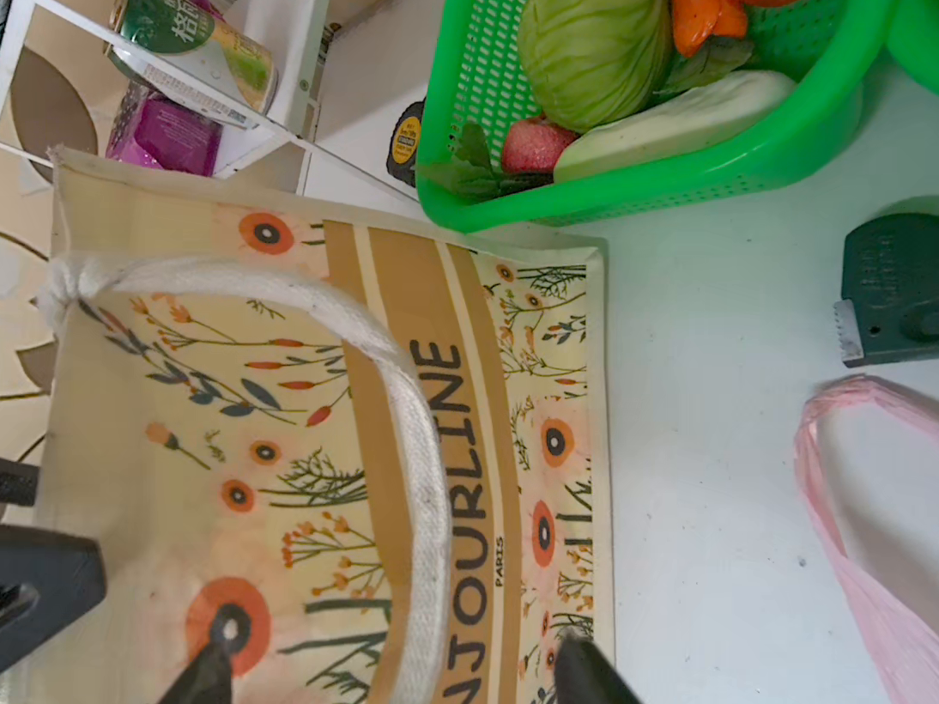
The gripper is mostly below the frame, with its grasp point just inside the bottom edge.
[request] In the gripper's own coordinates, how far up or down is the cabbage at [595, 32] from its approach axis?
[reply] 8.9 cm up.
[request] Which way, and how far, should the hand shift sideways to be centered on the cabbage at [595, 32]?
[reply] 11.4 cm right.
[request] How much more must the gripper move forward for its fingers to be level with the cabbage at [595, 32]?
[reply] 29.5 cm.
